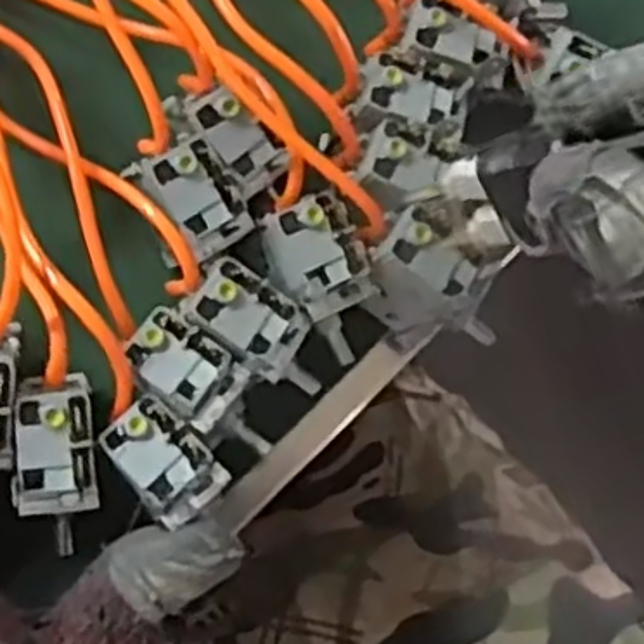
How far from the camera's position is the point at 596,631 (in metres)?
0.46

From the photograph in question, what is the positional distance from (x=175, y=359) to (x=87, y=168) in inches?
2.78

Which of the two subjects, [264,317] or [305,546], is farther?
[305,546]

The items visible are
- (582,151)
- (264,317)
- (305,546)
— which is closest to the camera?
(582,151)

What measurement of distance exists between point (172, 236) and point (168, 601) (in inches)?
4.36

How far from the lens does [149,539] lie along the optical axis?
1.038 feet

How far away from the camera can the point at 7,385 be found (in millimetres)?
311

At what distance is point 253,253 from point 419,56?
0.284 ft

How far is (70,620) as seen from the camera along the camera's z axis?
309 mm

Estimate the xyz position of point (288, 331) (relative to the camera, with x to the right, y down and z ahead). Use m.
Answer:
(-0.011, 0.003, 0.336)

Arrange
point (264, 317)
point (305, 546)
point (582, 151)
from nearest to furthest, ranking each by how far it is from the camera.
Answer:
point (582, 151) → point (264, 317) → point (305, 546)

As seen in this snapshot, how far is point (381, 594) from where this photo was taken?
0.44 metres

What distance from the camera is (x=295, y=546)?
18.26 inches

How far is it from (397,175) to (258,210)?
50 mm

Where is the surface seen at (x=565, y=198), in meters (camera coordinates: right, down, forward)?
(0.061, -0.032, 0.269)

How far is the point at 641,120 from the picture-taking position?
0.882 feet

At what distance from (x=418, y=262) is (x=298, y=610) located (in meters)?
0.18

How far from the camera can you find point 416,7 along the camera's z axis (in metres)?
0.35

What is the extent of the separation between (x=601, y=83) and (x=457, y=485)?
243 mm

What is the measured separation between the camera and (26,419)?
0.31m

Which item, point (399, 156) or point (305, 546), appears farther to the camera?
point (305, 546)

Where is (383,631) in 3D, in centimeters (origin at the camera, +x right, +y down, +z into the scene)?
(2.3, 12.2, 43.4)
